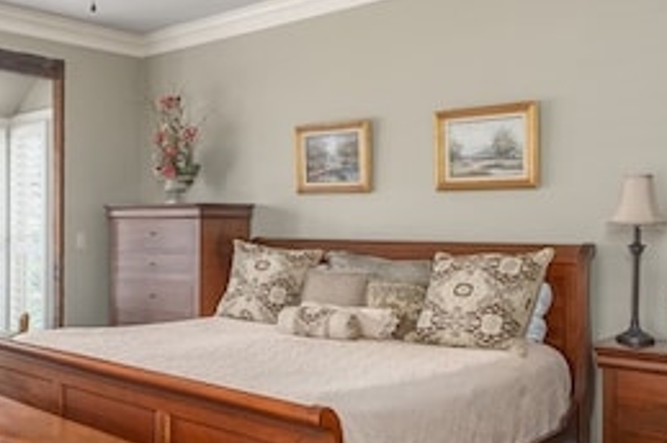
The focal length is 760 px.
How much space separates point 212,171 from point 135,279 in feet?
3.33

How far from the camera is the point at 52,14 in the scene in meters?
5.24

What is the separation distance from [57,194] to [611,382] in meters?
3.73

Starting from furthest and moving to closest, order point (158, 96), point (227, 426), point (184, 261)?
1. point (158, 96)
2. point (184, 261)
3. point (227, 426)

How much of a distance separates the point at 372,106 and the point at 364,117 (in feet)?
0.27

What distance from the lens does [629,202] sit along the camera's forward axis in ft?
12.6

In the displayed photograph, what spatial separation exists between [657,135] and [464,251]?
41.3 inches

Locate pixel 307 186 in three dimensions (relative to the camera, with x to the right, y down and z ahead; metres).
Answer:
(-0.21, -0.23, 5.18)

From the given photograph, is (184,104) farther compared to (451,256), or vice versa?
(184,104)

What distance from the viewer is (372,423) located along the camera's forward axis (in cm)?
251

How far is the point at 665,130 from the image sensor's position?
408 cm

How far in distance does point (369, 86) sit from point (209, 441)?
113 inches

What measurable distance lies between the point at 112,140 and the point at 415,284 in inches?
113

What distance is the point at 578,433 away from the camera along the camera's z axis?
4203mm

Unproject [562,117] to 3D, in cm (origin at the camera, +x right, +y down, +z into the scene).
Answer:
(112, -54, 434)

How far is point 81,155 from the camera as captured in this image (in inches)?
219

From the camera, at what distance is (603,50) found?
13.9 feet

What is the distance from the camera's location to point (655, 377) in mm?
3675

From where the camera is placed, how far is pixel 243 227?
535 centimetres

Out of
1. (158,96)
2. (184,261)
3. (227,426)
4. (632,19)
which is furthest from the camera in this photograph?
(158,96)

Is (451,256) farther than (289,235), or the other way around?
(289,235)

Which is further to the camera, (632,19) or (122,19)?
(122,19)

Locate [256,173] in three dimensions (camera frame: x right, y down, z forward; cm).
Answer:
(-58, -34, 549)
